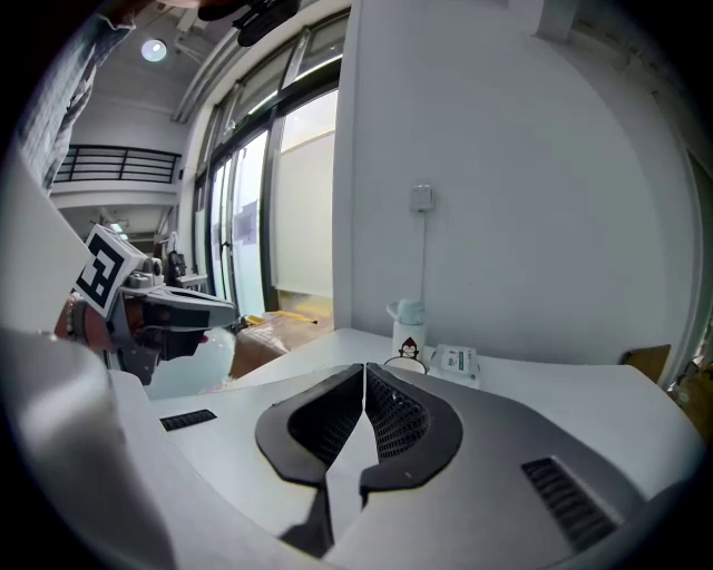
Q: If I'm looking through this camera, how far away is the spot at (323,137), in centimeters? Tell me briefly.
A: Somewhere near 99.9 centimeters.
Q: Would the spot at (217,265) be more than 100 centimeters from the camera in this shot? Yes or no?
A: Yes.
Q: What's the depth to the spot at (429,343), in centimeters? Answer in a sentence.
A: I'd say 58.3 centimeters.
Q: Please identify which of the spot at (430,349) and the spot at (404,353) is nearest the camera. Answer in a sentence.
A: The closer one is the spot at (404,353).
